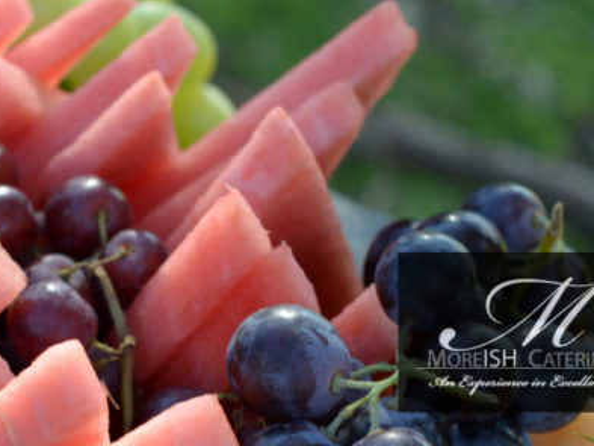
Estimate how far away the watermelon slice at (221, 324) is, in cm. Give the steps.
Endpoints: (154, 386), (296, 262)
True span: about 4.5 cm
Span in the image = sqrt((296 - 154)^2 + (386 - 262)^2) = 189 px
Focal length: about 2570 px
Depth = focal length * true span / span in the image = 2570 * 4.5 / 189 = 61.2 cm
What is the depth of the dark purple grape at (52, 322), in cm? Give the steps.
Endpoints: (8, 336), (94, 309)
True span: about 2.1 cm
Span in the image = sqrt((94 - 8)^2 + (336 - 309)^2) = 90 px
Depth = focal length * true span / span in the image = 2570 * 2.1 / 90 = 60.0 cm
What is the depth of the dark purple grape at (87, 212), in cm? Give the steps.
Endpoints: (44, 217), (130, 217)
True span: about 2.2 cm
Span in the image = 130 - 44 = 86 px
Depth = focal length * true span / span in the image = 2570 * 2.2 / 86 = 65.7 cm
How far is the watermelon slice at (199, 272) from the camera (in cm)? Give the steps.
Endpoints: (265, 231), (136, 374)
True span: about 4.6 cm
Span in the image = sqrt((265 - 136)^2 + (374 - 231)^2) = 193 px
Depth = focal length * true span / span in the image = 2570 * 4.6 / 193 = 61.3 cm
